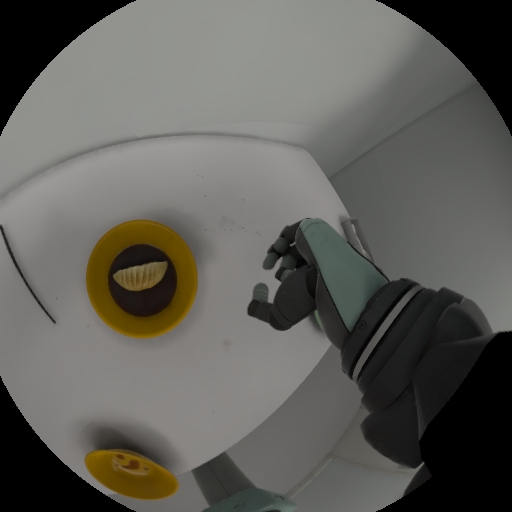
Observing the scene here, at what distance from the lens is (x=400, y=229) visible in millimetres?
1007

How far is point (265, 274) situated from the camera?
30.5cm

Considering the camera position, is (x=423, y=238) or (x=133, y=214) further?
(x=423, y=238)

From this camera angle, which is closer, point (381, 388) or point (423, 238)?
point (381, 388)

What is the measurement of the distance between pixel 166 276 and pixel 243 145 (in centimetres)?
39.7

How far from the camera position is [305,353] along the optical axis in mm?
296

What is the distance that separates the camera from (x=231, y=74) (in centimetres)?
19.7

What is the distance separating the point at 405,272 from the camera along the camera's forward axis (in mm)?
1064

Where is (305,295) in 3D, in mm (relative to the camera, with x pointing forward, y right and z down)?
(95, 29, 23)

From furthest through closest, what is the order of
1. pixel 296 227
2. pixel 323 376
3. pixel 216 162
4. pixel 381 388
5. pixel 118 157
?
pixel 323 376 → pixel 216 162 → pixel 118 157 → pixel 296 227 → pixel 381 388

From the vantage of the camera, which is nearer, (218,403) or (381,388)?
(381,388)

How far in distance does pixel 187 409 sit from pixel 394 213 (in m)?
1.56

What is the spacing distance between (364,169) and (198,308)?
1481 mm

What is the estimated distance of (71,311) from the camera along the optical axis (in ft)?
0.39

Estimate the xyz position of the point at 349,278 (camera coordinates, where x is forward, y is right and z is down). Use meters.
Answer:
(0.072, 0.044, 0.011)

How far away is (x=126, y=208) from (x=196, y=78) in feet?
0.89

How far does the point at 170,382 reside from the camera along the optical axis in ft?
0.54

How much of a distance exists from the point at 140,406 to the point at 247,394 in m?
0.17

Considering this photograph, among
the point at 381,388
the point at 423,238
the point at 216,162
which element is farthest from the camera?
the point at 423,238

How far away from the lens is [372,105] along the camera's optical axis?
0.40 m

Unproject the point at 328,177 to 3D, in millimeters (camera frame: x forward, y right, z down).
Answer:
(1291, 635, -688)

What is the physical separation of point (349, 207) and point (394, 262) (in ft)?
2.07

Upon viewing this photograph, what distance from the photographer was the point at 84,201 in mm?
162
